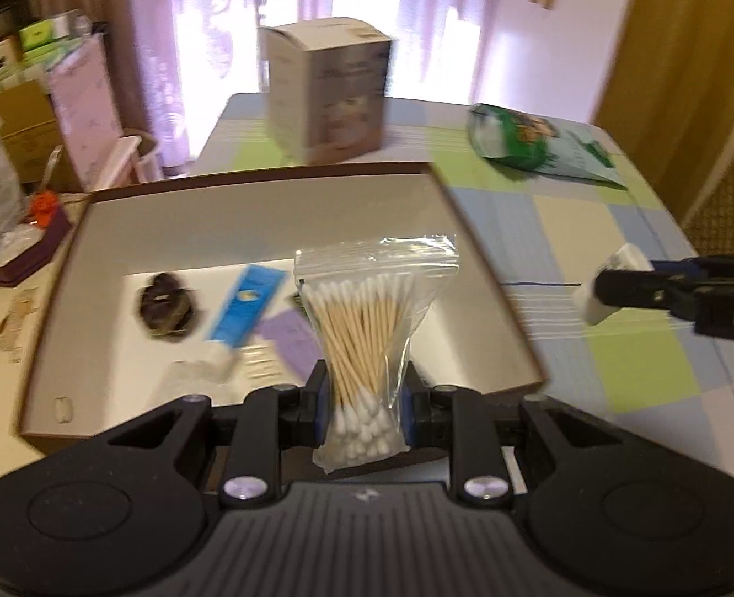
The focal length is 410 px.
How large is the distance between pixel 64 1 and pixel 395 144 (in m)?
1.740

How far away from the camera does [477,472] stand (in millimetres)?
67

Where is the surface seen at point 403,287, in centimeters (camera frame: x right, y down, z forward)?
(1.5, -0.5, 16.6)

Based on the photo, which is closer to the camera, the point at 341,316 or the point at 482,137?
the point at 341,316

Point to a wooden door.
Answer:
(707,57)

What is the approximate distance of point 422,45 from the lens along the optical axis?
138.4 cm

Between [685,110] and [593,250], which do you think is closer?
[593,250]

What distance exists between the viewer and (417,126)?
0.670m

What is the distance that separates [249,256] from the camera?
0.434m

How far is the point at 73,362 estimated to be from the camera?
271mm

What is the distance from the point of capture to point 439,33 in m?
1.342

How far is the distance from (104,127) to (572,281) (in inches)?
55.05

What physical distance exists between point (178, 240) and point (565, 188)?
57.2 cm

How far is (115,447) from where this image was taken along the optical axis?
0.216ft

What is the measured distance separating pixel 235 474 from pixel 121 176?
1.415 m

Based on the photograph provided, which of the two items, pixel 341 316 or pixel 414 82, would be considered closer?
pixel 341 316

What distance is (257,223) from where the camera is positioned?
1.322ft

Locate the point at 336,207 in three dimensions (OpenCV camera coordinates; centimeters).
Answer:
(-3.1, -9.2, 41.1)
